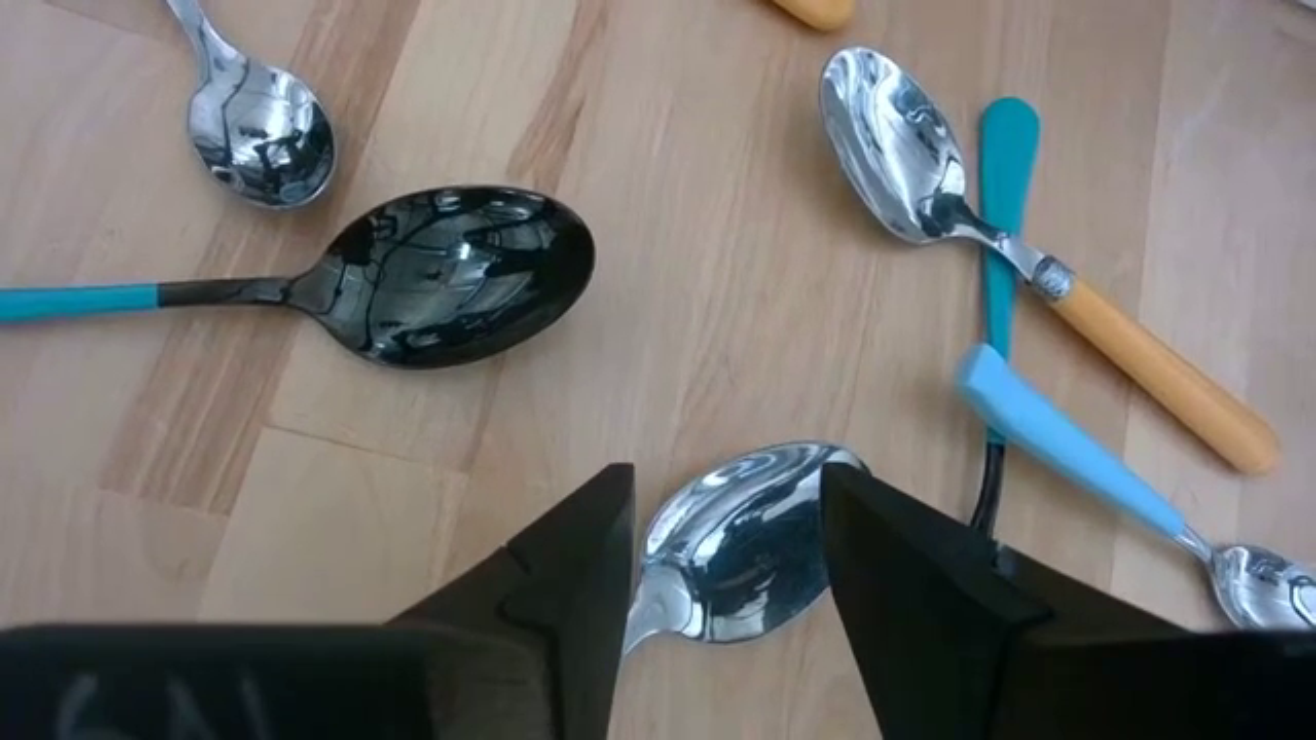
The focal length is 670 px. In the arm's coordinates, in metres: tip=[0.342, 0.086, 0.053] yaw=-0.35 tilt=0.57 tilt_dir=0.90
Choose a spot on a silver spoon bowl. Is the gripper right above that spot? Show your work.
Silver spoon bowl: pixel (745, 521)
Going straight down, the gripper lands at: (660, 490)
Offset right in the picture ≈ 0.018 m
Offset up in the picture ≈ -0.007 m
Picture right, in the arm's axes = (cos(yaw), sin(yaw)) = (cos(-0.35), sin(-0.35)) = (0.939, -0.343)
Picture up, in the arm's axes = (-sin(yaw), cos(yaw)) = (0.343, 0.939)
Move = offset right × picture right + offset up × picture up = 0.018 × (0.939, -0.343) + (-0.007) × (0.343, 0.939) = (0.015, -0.013) m
Target = tip + move = (0.342, 0.086) + (0.015, -0.013) = (0.357, 0.073) m
Distance to move = √(0.015² + (-0.013)²) = 0.01985 m
Lined up (within 0.02 m)? 0.01985 < 0.02, so yes
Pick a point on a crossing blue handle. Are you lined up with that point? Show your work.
Crossing blue handle: pixel (1004, 186)
Going straight down, the gripper lands at: (660, 490)
Offset right in the picture ≈ 0.109 m
Offset up in the picture ≈ 0.092 m
Picture right, in the arm's axes = (cos(yaw), sin(yaw)) = (cos(-0.35), sin(-0.35)) = (0.939, -0.343)
Picture up, in the arm's axes = (-sin(yaw), cos(yaw)) = (0.343, 0.939)
Move = offset right × picture right + offset up × picture up = 0.109 × (0.939, -0.343) + 0.092 × (0.343, 0.939) = (0.134, 0.049) m
Target = tip + move = (0.342, 0.086) + (0.134, 0.049) = (0.476, 0.135) m
Distance to move = √(0.134² + 0.049²) = 0.143 m
Lined up (within 0.02 m)? 0.143 ≥ 0.02, so no
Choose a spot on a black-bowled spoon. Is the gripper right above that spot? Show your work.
Black-bowled spoon: pixel (445, 276)
Going straight down, the gripper lands at: (660, 490)
Offset right in the picture ≈ -0.052 m
Offset up in the picture ≈ 0.045 m
Picture right, in the arm's axes = (cos(yaw), sin(yaw)) = (cos(-0.35), sin(-0.35)) = (0.939, -0.343)
Picture up, in the arm's axes = (-sin(yaw), cos(yaw)) = (0.343, 0.939)
Move = offset right × picture right + offset up × picture up = -0.052 × (0.939, -0.343) + 0.045 × (0.343, 0.939) = (-0.033, 0.060) m
Target = tip + move = (0.342, 0.086) + (-0.033, 0.060) = (0.309, 0.146) m
Distance to move = √((-0.033)² + 0.060²) = 0.068 m
Lined up (within 0.02 m)? 0.068 ≥ 0.02, so no
